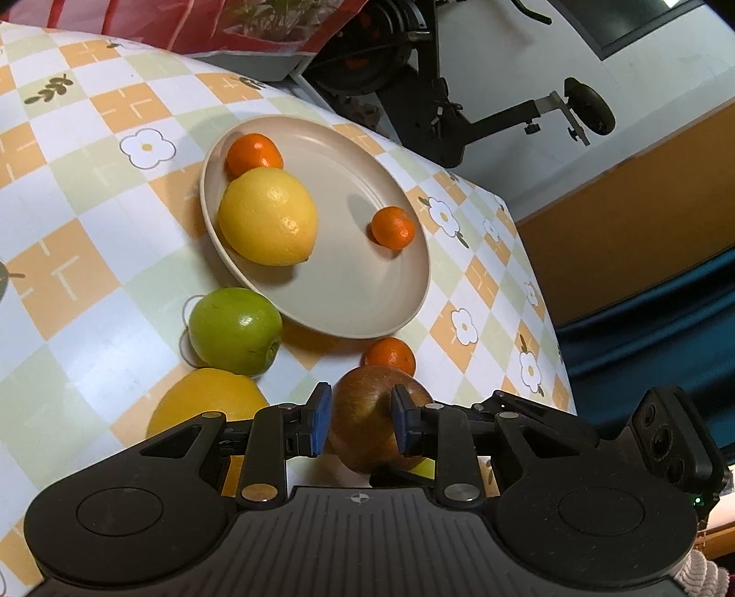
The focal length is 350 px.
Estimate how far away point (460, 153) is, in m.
1.061
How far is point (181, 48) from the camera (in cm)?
56.5
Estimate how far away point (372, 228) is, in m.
0.281
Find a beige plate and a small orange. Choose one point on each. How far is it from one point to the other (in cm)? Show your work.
Beige plate: at (356, 289), depth ~ 25.7 cm
Small orange: at (391, 227), depth ~ 27.3 cm
Difference in the image plane ~ 5.9 cm
Depth difference = 27.3 - 25.7 = 1.6 cm
Distance = sqrt(difference in the image plane**2 + depth difference**2) = sqrt(5.9**2 + 1.6**2) = 6.1 cm
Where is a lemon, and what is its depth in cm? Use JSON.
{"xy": [266, 216], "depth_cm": 17.3}
